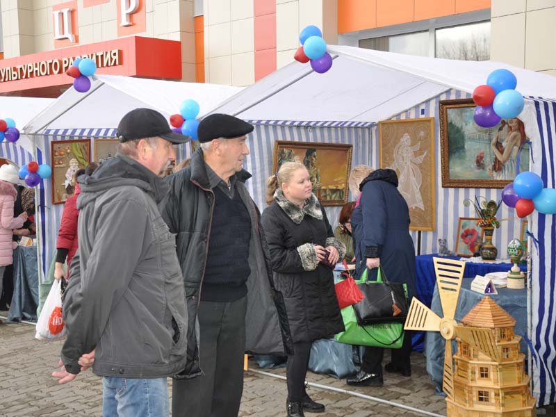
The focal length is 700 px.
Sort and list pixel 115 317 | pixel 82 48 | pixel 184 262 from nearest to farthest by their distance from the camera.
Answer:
1. pixel 115 317
2. pixel 184 262
3. pixel 82 48

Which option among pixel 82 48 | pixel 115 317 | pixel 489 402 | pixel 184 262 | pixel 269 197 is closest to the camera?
pixel 115 317

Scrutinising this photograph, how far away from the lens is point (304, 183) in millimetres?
4656

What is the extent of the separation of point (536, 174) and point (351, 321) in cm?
185

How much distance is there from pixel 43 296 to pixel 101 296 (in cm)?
519

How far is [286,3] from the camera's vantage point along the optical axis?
12359 mm

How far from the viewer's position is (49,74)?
16828 mm

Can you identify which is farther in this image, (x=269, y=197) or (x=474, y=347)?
(x=269, y=197)

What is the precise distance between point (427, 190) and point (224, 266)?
4747 mm

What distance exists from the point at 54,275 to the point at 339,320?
118 inches

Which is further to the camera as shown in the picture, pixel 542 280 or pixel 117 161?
pixel 542 280

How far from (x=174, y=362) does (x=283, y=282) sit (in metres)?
2.06

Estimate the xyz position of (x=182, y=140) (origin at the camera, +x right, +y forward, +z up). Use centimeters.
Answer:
(-39, 284, 28)

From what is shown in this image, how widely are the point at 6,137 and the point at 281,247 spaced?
15.2 ft

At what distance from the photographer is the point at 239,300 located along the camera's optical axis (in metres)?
3.47

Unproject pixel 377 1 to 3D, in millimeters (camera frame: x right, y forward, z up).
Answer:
(1591, 11102, 3310)

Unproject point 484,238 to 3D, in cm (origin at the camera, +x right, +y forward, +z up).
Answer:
(210, 708, -30)

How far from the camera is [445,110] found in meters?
7.38

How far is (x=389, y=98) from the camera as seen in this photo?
745cm

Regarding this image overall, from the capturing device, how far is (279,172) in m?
4.76

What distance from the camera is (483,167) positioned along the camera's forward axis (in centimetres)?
721

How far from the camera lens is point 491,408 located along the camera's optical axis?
431cm

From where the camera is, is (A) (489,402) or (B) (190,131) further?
(B) (190,131)
